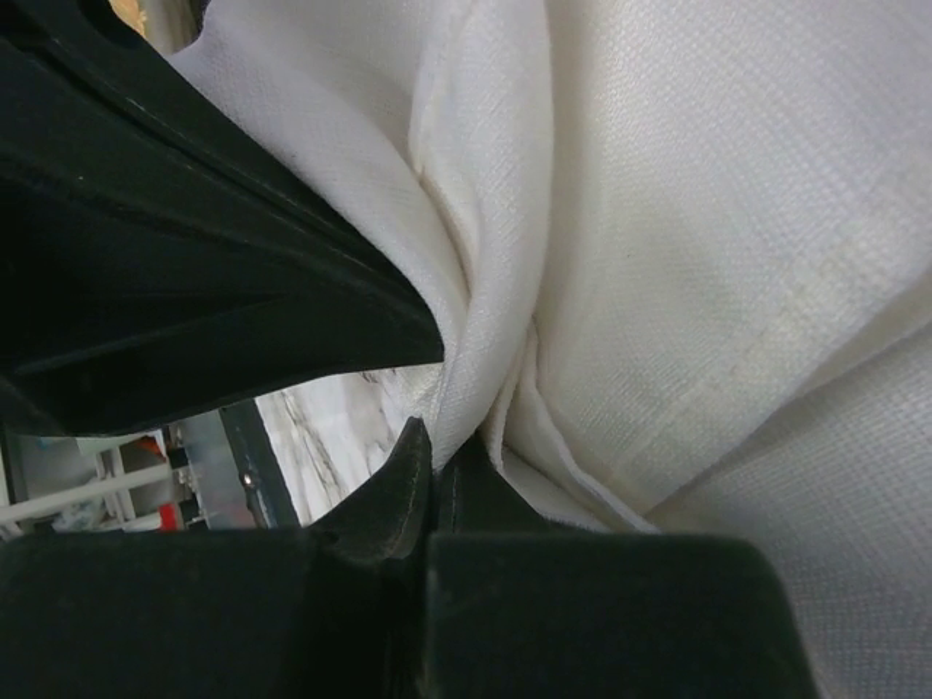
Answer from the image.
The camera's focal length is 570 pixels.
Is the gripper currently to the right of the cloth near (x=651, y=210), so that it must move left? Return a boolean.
false
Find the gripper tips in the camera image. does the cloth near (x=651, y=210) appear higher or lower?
higher
